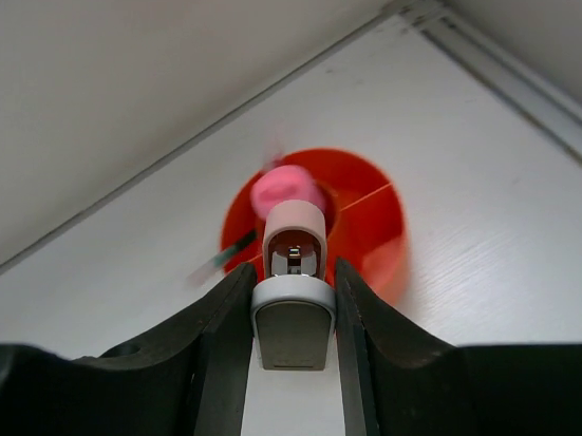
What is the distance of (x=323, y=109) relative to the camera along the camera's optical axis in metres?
0.487

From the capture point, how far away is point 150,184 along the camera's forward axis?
52.6cm

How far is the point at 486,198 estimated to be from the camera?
1.242 ft

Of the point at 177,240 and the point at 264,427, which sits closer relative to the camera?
the point at 264,427

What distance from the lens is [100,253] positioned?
50.4 cm

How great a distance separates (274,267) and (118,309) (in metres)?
0.380

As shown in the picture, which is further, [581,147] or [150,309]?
[150,309]

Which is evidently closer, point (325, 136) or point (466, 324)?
point (466, 324)

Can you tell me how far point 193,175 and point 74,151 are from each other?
0.453 ft

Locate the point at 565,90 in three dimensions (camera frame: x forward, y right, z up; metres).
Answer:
(0.418, 0.287, 0.134)

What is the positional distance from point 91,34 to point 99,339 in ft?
1.018

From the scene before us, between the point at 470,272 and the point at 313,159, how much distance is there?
168 millimetres

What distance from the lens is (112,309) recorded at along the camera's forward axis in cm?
46.4

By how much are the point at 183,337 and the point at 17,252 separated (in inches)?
23.40

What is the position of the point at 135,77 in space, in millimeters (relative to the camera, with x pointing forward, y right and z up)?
(459, -169, 153)

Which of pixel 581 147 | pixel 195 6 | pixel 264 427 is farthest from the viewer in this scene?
pixel 195 6

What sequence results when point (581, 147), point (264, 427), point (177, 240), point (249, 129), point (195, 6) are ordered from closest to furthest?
1. point (264, 427)
2. point (581, 147)
3. point (195, 6)
4. point (177, 240)
5. point (249, 129)

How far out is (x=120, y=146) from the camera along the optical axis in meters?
0.517

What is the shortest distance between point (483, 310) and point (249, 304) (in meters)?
0.293

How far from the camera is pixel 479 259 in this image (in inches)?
14.11

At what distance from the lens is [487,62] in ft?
1.500

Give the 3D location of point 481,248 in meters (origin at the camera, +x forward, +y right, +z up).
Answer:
(0.362, 0.169, -0.027)

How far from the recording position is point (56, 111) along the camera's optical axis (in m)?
0.447
